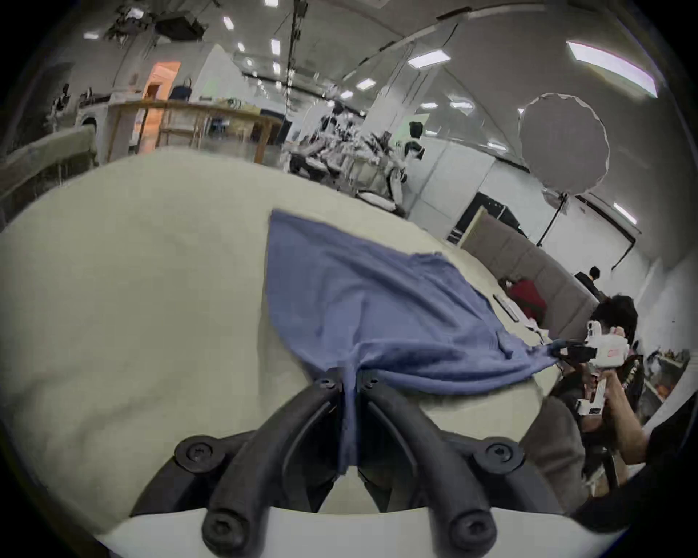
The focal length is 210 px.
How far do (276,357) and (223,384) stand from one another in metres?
0.055

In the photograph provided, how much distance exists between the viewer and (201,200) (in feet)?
1.141

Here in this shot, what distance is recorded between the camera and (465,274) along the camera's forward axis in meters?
0.793

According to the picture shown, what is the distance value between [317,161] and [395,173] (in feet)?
5.478

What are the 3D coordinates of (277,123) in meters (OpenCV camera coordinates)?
(-0.561, -1.228, 1.259)

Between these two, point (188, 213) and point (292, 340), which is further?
point (188, 213)

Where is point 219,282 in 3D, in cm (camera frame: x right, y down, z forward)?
(-15.0, 0.4, 20.9)

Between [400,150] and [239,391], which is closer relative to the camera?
[239,391]

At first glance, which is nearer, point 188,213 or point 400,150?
point 188,213

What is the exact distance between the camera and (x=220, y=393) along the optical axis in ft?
0.395

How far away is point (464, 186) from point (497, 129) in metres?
6.770

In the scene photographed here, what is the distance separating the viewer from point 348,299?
25.8 centimetres

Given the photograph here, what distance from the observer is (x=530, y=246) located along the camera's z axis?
930 mm

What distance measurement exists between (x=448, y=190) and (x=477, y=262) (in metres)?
2.267

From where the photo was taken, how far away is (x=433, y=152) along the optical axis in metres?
3.111

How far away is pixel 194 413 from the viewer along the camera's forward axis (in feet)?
0.317

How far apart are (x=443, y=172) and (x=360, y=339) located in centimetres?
367.0

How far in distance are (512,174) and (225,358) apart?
8.854 m

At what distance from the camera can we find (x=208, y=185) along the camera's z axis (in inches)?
16.86

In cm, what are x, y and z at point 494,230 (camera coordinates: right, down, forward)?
(101.3, -34.6, 118.2)

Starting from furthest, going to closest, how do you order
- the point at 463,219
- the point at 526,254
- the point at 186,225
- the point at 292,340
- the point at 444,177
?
1. the point at 463,219
2. the point at 444,177
3. the point at 526,254
4. the point at 186,225
5. the point at 292,340

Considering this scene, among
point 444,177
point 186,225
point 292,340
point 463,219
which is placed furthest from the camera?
point 463,219

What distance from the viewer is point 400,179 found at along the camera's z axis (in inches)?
99.87
